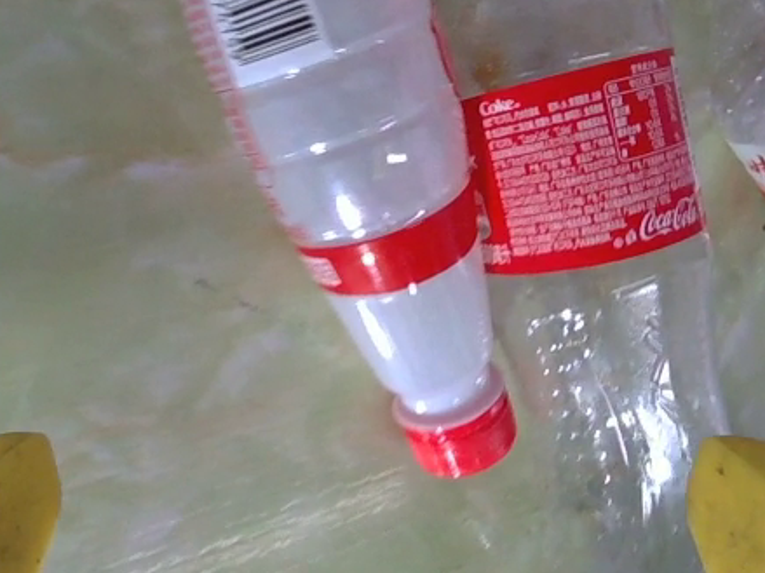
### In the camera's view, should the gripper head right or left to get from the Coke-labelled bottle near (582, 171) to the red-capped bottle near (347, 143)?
left

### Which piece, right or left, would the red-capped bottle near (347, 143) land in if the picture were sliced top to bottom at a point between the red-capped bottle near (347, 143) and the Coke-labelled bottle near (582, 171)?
left

